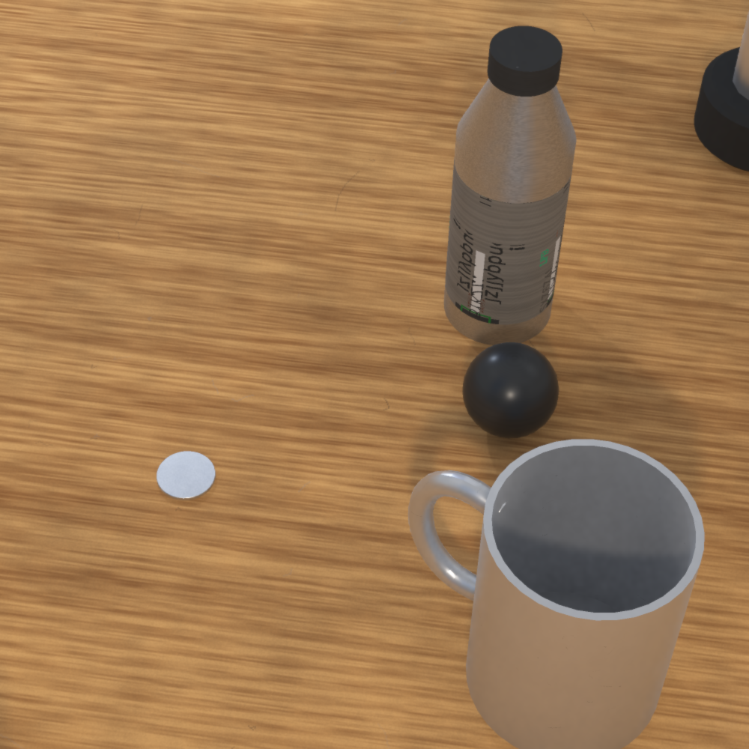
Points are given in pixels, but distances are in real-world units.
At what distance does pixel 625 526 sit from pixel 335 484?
0.143m

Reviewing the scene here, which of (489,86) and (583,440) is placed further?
(489,86)

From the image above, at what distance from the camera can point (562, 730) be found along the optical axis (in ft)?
1.999

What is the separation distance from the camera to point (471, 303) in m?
0.751

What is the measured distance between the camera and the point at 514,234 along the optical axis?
0.710m

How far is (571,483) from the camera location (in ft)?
2.020

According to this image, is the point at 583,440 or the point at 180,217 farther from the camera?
the point at 180,217

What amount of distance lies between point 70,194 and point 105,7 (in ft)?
0.511

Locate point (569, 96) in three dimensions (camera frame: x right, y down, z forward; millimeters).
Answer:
(107, -152, 885)

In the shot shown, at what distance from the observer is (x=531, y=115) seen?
67.2cm

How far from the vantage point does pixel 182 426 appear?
0.731 metres

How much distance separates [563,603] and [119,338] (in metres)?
0.247

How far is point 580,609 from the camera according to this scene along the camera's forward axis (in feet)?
2.190

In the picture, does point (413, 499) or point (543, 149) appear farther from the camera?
point (543, 149)

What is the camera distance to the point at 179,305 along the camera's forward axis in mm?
779

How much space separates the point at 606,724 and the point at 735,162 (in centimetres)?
35.2

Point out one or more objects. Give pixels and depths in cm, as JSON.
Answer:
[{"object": "coin", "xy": [186, 475], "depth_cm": 71.1}, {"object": "mug", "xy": [577, 557], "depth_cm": 65.3}]

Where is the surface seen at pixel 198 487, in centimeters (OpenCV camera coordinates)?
(-7.7, 4.9, 70.7)
